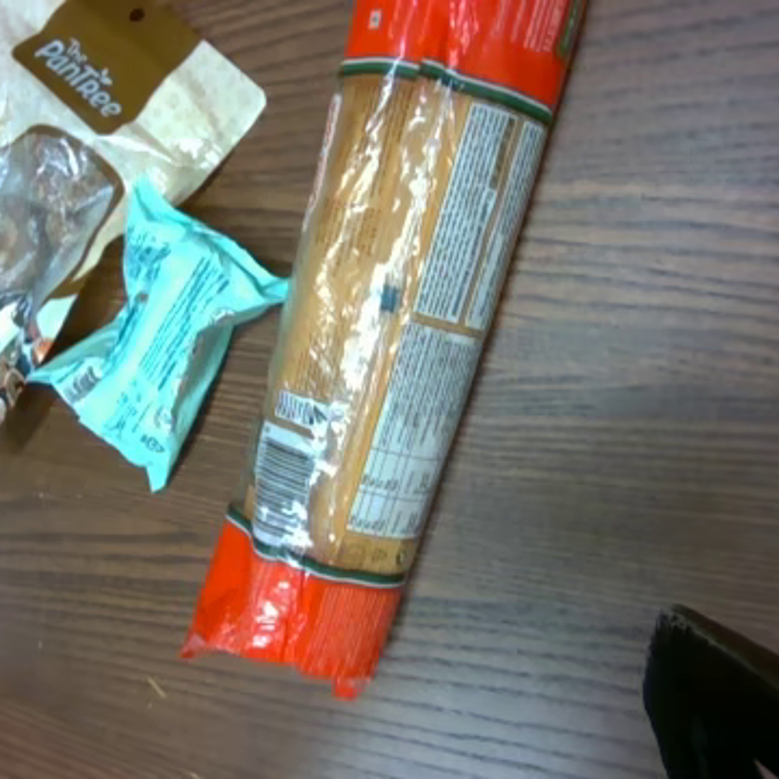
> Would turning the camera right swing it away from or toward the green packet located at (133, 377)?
Away from.
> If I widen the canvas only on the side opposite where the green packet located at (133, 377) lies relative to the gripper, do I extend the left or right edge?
Right.
